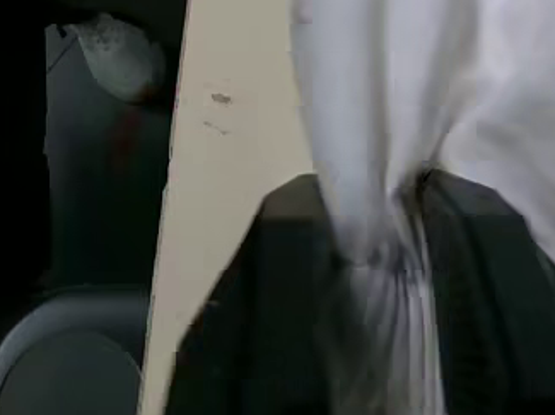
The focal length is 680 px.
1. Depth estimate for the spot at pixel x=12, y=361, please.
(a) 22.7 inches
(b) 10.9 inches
b
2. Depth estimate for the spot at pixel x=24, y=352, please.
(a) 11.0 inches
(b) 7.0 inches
a
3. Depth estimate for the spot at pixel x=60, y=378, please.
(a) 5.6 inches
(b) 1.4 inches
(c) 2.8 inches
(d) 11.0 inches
d
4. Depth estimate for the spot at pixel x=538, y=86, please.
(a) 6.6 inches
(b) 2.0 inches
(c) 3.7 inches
c
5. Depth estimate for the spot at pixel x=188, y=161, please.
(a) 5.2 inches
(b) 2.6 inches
a
